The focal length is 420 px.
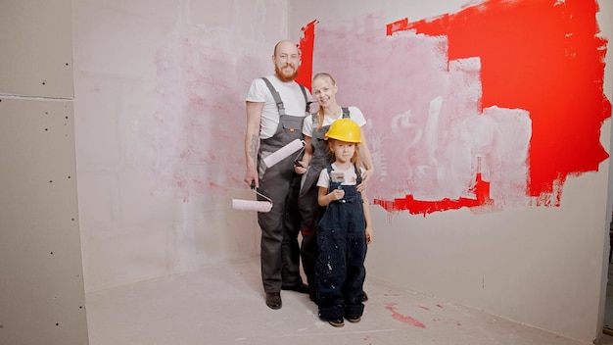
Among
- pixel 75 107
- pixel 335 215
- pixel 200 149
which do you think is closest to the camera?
pixel 335 215

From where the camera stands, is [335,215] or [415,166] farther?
[415,166]

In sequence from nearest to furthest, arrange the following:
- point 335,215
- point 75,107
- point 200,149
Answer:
point 335,215 < point 75,107 < point 200,149

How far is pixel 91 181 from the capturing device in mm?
2426

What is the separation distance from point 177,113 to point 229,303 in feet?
4.11

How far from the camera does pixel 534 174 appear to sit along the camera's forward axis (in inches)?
78.7

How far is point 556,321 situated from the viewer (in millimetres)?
1966

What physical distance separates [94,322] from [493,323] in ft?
6.44

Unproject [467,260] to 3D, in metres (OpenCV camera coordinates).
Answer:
(0.86, 0.47, 2.25)

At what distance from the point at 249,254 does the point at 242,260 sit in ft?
0.26

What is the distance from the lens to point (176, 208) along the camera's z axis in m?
2.79

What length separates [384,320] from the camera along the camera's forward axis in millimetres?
2115

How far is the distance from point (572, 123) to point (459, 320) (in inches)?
42.3

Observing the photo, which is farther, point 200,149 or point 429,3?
point 200,149

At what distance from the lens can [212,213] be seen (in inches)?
117

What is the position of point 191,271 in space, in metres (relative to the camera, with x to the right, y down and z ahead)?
(-0.78, 0.67, 2.85)

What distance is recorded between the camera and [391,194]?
2596 millimetres

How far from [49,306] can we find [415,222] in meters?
1.86

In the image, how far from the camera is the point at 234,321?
2.10m

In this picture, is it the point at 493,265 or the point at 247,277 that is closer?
the point at 493,265

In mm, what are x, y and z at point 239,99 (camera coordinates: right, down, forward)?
(-483, -526, 3037)

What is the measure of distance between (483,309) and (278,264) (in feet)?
3.64

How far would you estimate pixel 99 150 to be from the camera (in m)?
2.44
